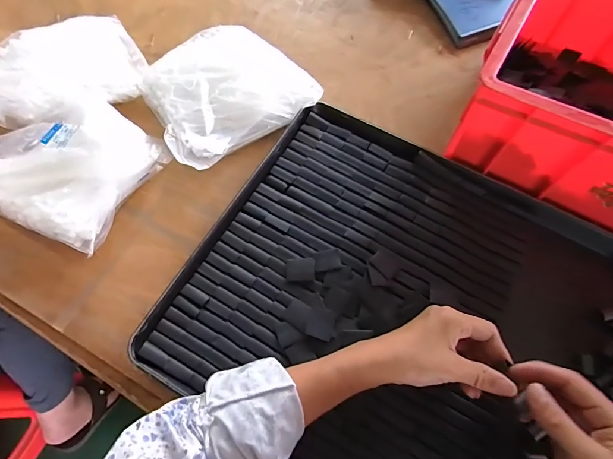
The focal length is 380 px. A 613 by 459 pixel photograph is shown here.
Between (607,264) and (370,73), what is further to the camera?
(370,73)

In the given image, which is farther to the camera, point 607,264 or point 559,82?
point 559,82

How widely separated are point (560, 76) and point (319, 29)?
13.50 inches

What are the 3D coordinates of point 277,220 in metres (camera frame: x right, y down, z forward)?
(-0.034, -0.010, 0.447)

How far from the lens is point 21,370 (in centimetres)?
78.0

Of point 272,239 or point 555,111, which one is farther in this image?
point 272,239

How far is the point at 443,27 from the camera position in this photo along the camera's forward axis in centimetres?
60.4

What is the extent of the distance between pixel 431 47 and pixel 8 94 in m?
0.590

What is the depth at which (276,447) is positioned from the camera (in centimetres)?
29.4

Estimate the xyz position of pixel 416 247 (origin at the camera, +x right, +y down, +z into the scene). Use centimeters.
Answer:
(12.7, 2.2, 43.8)

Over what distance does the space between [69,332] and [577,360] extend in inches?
21.32

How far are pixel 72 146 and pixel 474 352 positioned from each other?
0.488m

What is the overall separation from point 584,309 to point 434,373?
0.688 feet

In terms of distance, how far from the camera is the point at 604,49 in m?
0.528

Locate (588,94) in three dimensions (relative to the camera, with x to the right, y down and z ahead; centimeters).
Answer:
(34.9, -16.7, 49.1)

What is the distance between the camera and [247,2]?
628 mm

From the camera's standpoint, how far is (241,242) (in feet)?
1.429

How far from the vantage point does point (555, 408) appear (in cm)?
29.5

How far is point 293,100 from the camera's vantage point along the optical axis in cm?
50.4

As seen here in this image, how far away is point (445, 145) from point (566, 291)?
0.723 ft

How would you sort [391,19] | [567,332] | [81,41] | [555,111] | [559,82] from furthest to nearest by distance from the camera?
[391,19]
[81,41]
[559,82]
[567,332]
[555,111]

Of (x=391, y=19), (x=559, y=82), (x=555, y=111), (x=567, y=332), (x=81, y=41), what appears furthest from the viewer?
(x=391, y=19)

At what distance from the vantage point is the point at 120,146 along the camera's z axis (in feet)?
1.507
